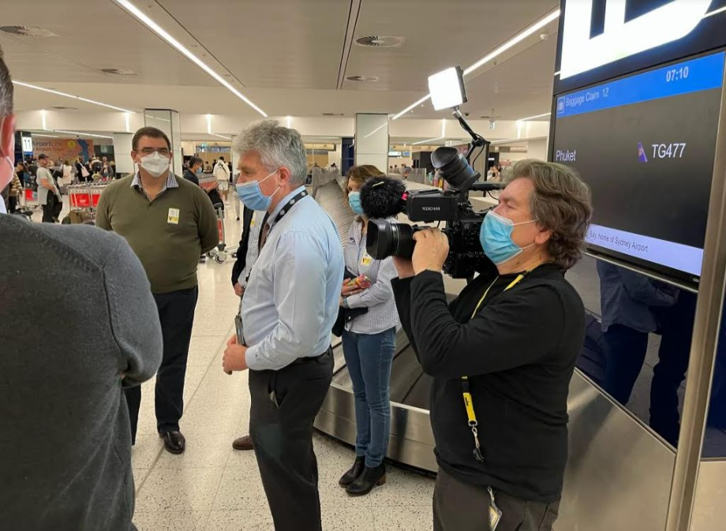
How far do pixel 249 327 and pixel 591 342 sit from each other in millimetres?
1401

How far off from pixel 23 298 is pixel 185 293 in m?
2.46

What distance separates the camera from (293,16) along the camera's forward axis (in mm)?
4742

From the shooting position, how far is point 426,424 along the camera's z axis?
293cm

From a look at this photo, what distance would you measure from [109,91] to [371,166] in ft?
37.1

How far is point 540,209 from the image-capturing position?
4.35 feet

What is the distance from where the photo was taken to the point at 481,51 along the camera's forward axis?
245 inches

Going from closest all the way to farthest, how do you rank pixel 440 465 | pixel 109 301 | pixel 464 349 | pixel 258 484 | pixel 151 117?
1. pixel 109 301
2. pixel 464 349
3. pixel 440 465
4. pixel 258 484
5. pixel 151 117

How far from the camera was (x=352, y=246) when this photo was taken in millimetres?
2896

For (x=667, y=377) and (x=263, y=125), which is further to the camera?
(x=263, y=125)

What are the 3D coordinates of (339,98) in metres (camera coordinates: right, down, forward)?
(-0.59, -4.26, 12.58)

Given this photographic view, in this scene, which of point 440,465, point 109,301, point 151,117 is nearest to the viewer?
point 109,301

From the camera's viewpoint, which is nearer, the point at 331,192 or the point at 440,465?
the point at 440,465

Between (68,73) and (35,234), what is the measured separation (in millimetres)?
9386

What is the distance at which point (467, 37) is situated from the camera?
5.49m

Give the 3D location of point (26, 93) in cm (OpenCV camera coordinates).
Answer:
(-861, -440, 1262)

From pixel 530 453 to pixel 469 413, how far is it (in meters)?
0.19

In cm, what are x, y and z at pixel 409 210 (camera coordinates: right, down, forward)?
(14, -16, 145)

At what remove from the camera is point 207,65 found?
7.60 meters

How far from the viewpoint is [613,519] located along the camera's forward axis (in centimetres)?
185

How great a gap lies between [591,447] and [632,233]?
0.90 meters

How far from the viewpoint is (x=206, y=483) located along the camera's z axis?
2.81 metres

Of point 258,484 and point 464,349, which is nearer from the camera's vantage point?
point 464,349
